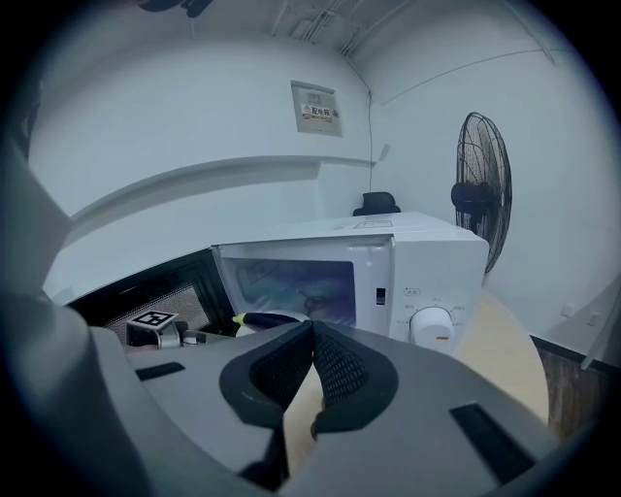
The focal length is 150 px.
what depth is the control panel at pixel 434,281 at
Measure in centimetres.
10.2
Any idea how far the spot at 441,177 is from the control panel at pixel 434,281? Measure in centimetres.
140.3
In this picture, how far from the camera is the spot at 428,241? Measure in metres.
0.098
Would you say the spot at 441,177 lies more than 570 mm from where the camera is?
yes
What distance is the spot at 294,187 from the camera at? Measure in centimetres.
117.1
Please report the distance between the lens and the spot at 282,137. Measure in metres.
0.918
